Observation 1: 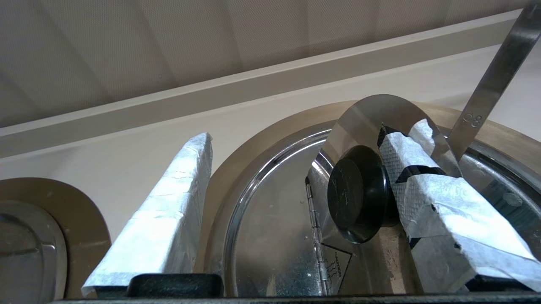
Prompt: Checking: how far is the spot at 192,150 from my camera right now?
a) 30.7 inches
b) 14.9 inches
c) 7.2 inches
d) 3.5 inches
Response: d)

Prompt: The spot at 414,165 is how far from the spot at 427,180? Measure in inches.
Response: 0.3 inches.

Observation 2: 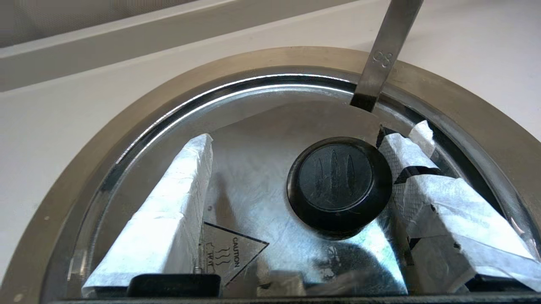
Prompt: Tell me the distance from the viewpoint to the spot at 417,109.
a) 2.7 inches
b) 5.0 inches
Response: b)

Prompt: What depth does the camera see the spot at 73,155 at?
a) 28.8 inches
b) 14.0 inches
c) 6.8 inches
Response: c)

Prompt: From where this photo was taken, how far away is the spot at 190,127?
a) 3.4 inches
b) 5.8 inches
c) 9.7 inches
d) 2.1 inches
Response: b)

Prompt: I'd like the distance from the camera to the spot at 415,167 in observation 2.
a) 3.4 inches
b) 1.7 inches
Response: a)

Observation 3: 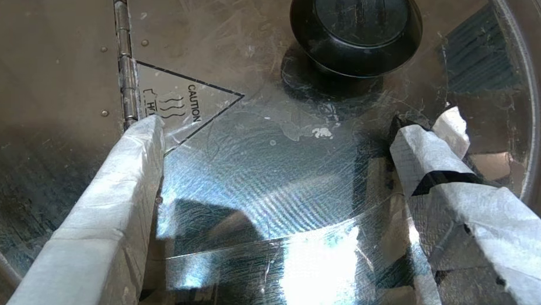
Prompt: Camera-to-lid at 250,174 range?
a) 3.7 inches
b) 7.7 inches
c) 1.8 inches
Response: a)

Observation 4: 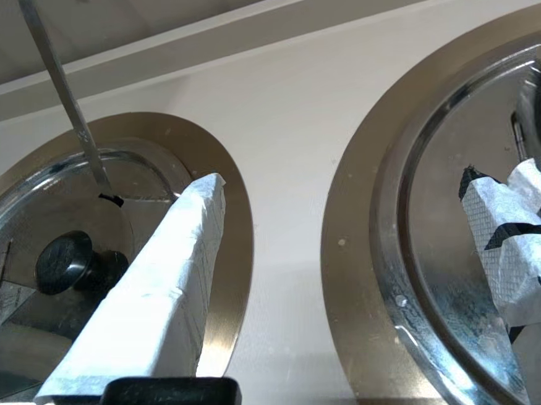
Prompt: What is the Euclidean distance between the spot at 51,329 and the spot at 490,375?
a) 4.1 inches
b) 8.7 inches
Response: b)

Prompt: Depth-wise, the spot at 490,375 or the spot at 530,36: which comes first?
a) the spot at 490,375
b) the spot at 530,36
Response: a)

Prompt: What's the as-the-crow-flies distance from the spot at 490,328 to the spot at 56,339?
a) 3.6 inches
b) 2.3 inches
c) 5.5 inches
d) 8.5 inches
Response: d)

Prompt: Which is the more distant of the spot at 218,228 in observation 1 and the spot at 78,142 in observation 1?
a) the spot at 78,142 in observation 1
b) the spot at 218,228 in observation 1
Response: a)

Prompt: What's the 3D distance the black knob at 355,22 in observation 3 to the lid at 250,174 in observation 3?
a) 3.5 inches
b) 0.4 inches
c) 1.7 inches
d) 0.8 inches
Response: c)

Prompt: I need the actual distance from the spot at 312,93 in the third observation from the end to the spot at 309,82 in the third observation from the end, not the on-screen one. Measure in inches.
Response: 0.4 inches.

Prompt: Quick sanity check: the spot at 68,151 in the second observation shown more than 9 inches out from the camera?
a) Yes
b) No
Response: b)

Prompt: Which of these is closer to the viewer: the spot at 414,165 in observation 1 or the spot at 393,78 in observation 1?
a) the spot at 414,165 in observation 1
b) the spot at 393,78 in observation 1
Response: a)

